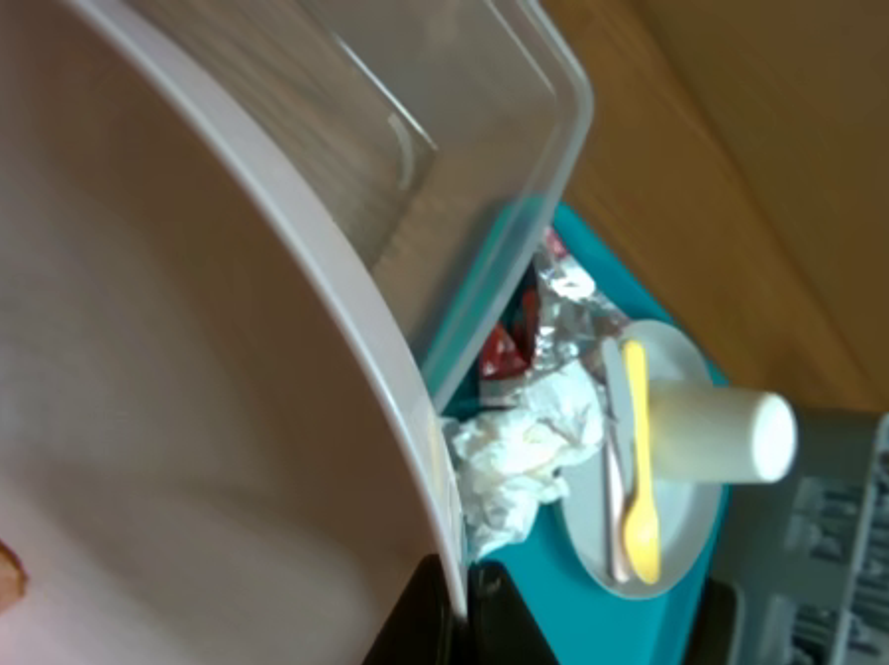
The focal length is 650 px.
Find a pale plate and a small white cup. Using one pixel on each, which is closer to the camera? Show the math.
Pale plate: pixel (686, 501), depth ≈ 48.7 cm
Small white cup: pixel (725, 428), depth ≈ 40.8 cm
Depths: 40.8 < 48.7
Answer: small white cup
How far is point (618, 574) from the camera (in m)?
0.42
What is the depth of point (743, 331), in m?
0.56
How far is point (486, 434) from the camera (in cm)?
33.0
